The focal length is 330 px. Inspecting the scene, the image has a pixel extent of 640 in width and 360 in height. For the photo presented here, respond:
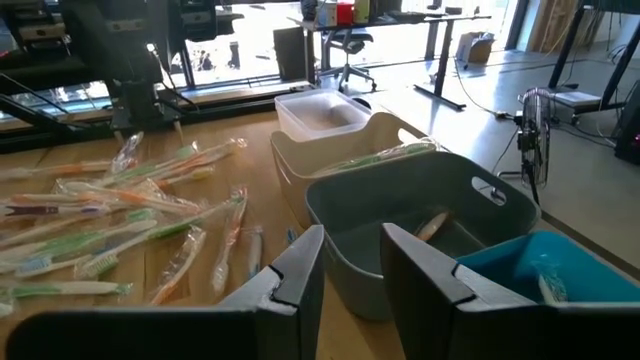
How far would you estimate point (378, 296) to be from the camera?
0.260 m

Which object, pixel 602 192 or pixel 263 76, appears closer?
pixel 602 192

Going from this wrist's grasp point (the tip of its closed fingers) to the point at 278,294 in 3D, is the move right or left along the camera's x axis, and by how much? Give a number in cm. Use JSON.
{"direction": "left", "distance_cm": 2.0}

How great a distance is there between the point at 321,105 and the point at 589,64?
4.685m

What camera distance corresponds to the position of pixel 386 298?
26.1cm

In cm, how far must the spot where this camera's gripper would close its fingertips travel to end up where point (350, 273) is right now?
16.3

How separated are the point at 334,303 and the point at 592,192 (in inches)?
89.69

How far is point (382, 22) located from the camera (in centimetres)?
241.5

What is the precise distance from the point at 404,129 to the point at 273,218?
8.92 inches

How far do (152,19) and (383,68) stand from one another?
3.973 metres

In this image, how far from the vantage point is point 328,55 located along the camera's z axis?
3.660 m

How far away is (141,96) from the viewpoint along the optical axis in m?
0.618

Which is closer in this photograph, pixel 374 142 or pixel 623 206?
pixel 374 142

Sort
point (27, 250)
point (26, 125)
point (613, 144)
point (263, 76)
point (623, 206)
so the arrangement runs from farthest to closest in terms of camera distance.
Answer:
1. point (263, 76)
2. point (613, 144)
3. point (623, 206)
4. point (26, 125)
5. point (27, 250)

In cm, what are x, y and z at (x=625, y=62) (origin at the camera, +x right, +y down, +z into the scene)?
(231.5, -91.2, 249.4)

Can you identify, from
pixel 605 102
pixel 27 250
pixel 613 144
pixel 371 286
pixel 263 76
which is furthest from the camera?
pixel 263 76

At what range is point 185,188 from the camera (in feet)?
1.547

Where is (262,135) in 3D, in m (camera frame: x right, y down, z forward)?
(-0.123, -0.086, 0.624)

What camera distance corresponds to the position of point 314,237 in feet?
0.301

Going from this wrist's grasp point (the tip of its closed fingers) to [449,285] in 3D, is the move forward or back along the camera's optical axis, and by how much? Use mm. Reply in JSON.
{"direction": "back", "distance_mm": 44}

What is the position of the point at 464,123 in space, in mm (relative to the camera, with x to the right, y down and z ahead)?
(1172, -482, 2749)

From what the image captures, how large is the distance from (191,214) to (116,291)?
4.91 inches

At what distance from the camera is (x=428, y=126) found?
8.888 feet

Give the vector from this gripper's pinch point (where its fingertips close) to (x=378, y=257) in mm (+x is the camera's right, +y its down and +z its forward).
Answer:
(46, 66, 245)

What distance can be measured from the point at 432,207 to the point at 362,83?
11.237 feet

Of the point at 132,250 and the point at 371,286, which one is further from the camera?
the point at 132,250

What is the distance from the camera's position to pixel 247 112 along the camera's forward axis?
2.349 ft
